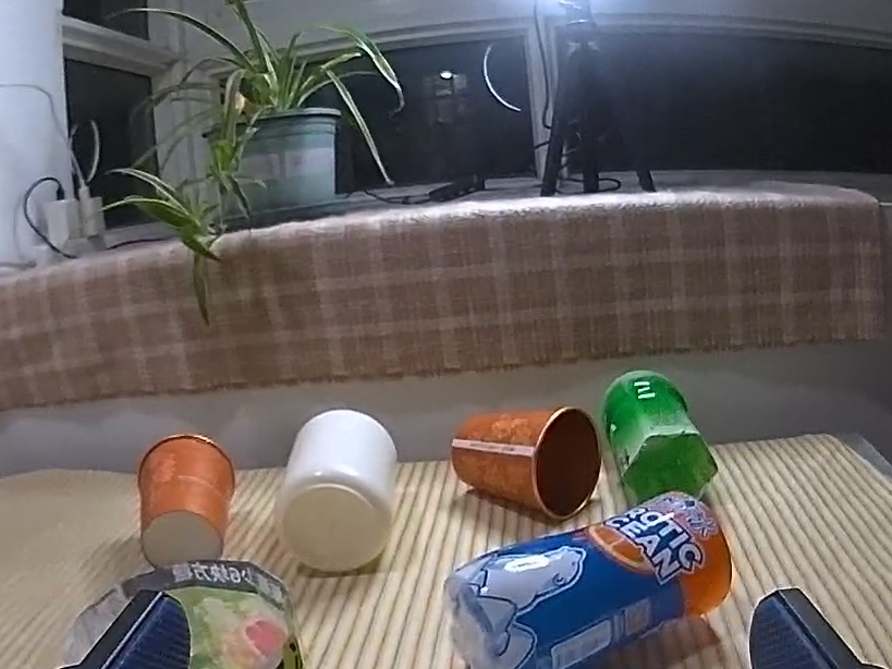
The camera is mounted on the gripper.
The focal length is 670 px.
1. For a two-finger grasp, how wide is the plain white cup @ (333, 503)?
Options: 107 millimeters | 62 millimeters
62 millimeters
2. In this picture, how far from the camera is the plain white cup @ (333, 503)?
Options: 364 millimeters | 176 millimeters | 85 millimeters
364 millimeters
